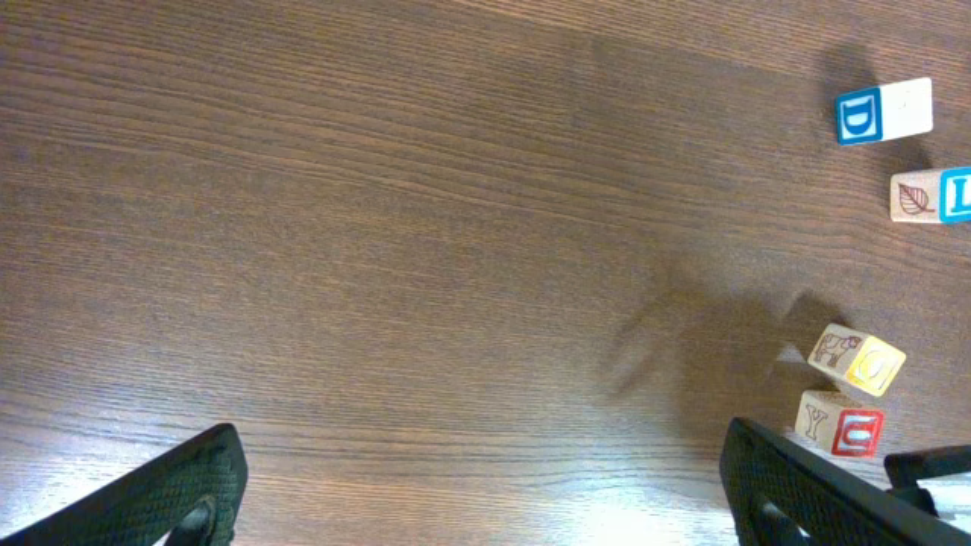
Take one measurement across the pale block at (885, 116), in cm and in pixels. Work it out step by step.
True size ≈ 2.8 cm
Edge pixels: (880, 87), (890, 138)
Size in the image = √((890 − 880)² + (138 − 87)²) = 52 px
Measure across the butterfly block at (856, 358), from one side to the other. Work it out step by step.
True size ≈ 3.1 cm
Edge pixels: (845, 382), (869, 335)
Size in the image = √((869 − 845)² + (382 − 335)²) = 53 px
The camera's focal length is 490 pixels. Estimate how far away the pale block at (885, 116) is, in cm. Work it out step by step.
Depth = focal length × true size ÷ size in the image = 490 × 2.8 ÷ 52 = 26.4 cm
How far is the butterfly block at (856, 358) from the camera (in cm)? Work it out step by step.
Depth = focal length × true size ÷ size in the image = 490 × 3.1 ÷ 53 = 28.7 cm
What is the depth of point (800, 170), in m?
0.302
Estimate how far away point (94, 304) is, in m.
0.266
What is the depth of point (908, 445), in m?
0.340
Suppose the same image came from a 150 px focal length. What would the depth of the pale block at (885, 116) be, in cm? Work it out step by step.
Depth = focal length × true size ÷ size in the image = 150 × 2.8 ÷ 52 = 8.1 cm
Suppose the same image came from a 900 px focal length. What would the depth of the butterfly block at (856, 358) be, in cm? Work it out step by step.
Depth = focal length × true size ÷ size in the image = 900 × 3.1 ÷ 53 = 52.6 cm
